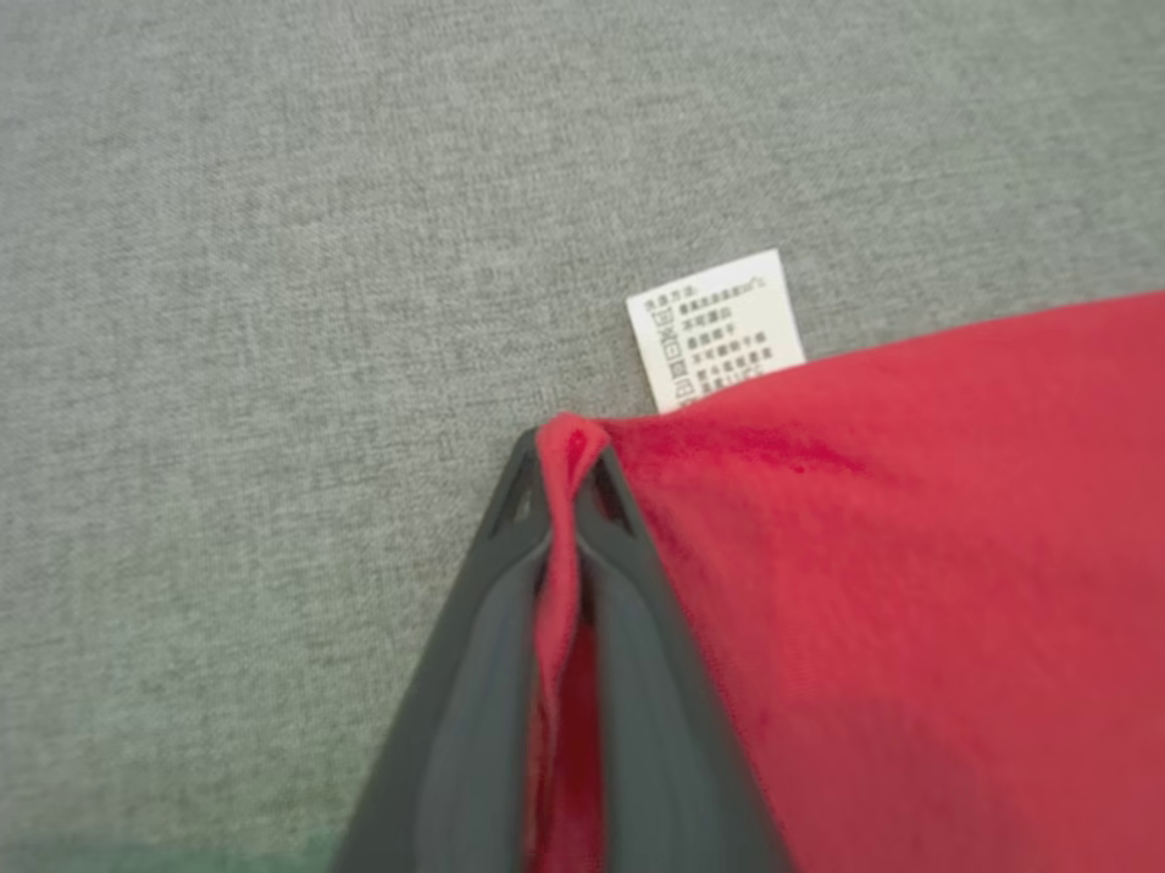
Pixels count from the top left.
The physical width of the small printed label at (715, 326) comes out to 2.6 centimeters.
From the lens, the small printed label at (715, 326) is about 9.8 centimeters away.
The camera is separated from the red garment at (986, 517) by 9.0 centimeters.
